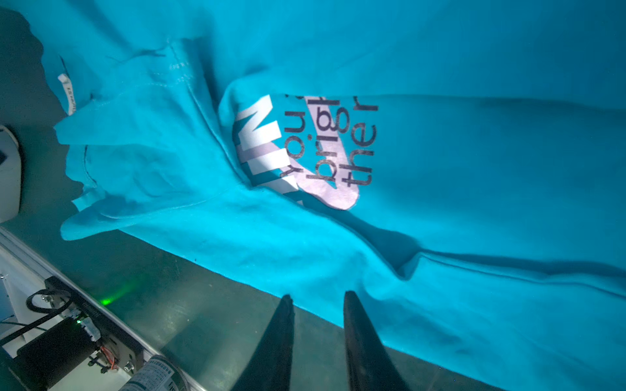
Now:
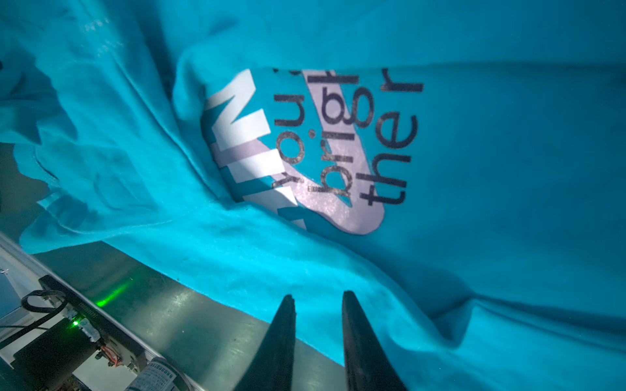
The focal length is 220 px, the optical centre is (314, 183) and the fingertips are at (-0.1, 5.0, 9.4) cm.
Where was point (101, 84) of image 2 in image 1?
[169, 100]
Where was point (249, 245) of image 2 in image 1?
[262, 220]
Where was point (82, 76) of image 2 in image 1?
[157, 94]
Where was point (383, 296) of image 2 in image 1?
[361, 255]
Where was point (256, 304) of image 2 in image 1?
[261, 276]
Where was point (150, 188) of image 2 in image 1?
[190, 176]
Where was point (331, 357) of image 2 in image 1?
[322, 316]
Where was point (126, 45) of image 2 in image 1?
[196, 78]
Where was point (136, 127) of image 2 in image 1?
[193, 129]
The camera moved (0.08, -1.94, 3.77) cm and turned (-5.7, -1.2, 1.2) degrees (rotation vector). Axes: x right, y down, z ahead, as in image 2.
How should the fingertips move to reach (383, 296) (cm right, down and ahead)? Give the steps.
Same point in image 1: (361, 255)
Lens distortion: small
Corrected for the turn = (361, 255) rotated by (5.7, 1.2, -1.2) degrees = (366, 231)
Shift in y = 231 - 296 = -65 px
Pixels from centre = 231 - 183 = 48 px
Depth = (focal length * move down - pixels from centre * move ahead) / shift = (220 * (-1.94) - 48 * 3.77) / (-65) = (-426.8 - 180.96) / (-65) = -607.76 / (-65) = 9.4 cm
Right of the camera ≈ 3.0 cm
Down from the camera ≈ 4.5 cm
Offset = (right, down, depth) - fingertips = (3.0, 4.5, 9.4) - (-0.1, 5.0, 9.4) = (3.1, -0.5, 0.0) cm
Between the fingers? maybe
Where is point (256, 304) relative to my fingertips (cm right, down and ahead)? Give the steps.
Same point in image 1: (261, 276)
Lens distortion: small
Corrected for the turn = (261, 276) rotated by (5.7, 1.2, -1.2) degrees = (269, 252)
Shift in y = 252 - 304 = -52 px
Pixels from centre = 252 - 183 = 69 px
Depth = (focal length * move down - pixels from centre * move ahead) / shift = (220 * (-1.94) - 69 * 3.77) / (-52) = (-426.8 - 260.13) / (-52) = -686.93 / (-52) = 13.2 cm
Right of the camera ≈ -3.5 cm
Down from the camera ≈ 6.8 cm
Offset = (right, down, depth) - fingertips = (-3.5, 6.8, 13.2) - (-0.1, 5.0, 9.4) = (-3.4, 1.8, 3.8) cm
Between the fingers? no
